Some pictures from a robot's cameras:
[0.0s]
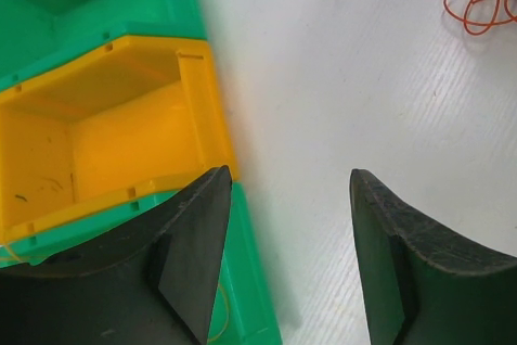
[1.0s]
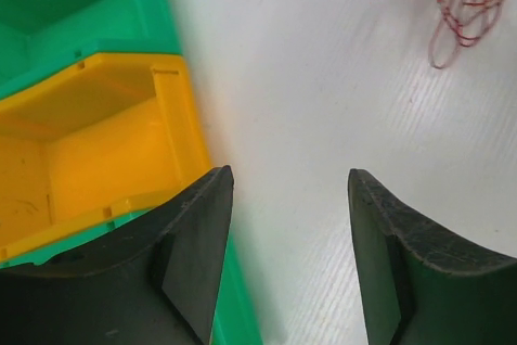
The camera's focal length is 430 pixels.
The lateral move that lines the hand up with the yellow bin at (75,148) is 8 in left.
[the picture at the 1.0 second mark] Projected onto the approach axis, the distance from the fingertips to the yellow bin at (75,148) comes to 6 in.
